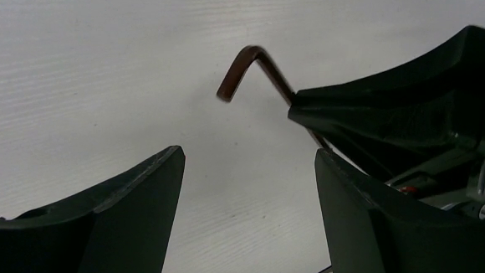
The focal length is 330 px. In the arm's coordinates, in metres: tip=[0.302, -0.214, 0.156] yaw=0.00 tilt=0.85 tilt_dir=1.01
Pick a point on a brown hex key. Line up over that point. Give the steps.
Brown hex key: at (252, 53)
Spot straight below the gripper: (168, 110)
Error right in the image ≈ 0.017 m
Error up in the image ≈ 0.045 m
Image right, in the arm's axes = (cos(yaw), sin(yaw)) = (cos(0.00), sin(0.00)) = (1.000, 0.000)
Image up, in the arm's axes = (-sin(yaw), cos(yaw)) = (0.000, 1.000)
Move = error right × image right + error up × image up = 0.017 × (1.000, 0.000) + 0.045 × (0.000, 1.000) = (0.017, 0.045) m
New position = tip + move = (0.302, -0.214) + (0.017, 0.045) = (0.319, -0.169) m
Length of the move = √(0.017² + 0.045²) = 0.048 m
Already lined up (within 0.02 m)? 0.048 ≥ 0.02, so no
